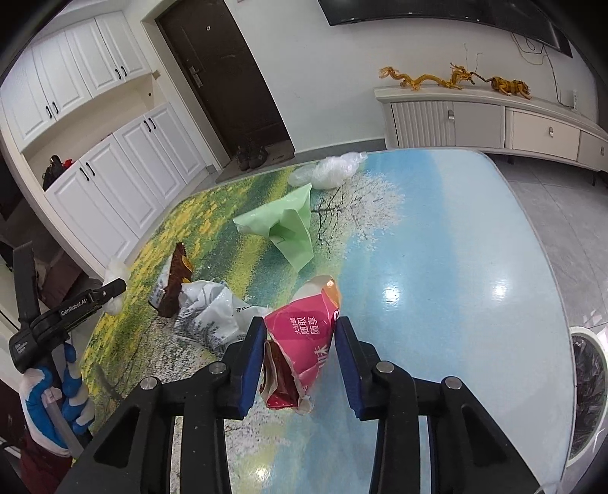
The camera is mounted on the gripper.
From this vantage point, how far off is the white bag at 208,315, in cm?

About 15.2 centimeters

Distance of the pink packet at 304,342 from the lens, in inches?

About 4.2 inches

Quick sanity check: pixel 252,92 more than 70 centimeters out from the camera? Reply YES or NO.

YES

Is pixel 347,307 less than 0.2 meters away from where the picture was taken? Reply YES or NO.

YES

